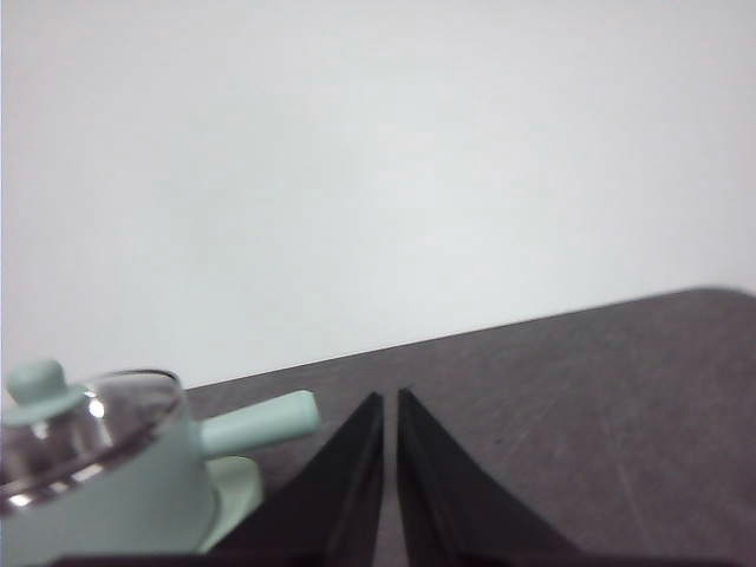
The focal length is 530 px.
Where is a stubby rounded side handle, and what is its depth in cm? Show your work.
Pixel: (289, 416)
Edge pixels: (201, 442), (317, 408)
Apparent size = √((317 − 201)² + (442 − 408)²) = 121 px
Real size ≈ 7.8 cm
Depth = focal length × real size ÷ apparent size = 530 × 7.8 ÷ 121 = 34.2 cm
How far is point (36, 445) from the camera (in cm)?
32.5
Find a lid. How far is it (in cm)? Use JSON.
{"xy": [69, 431], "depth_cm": 32.6}
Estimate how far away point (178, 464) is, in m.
0.332
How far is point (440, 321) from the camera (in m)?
0.760
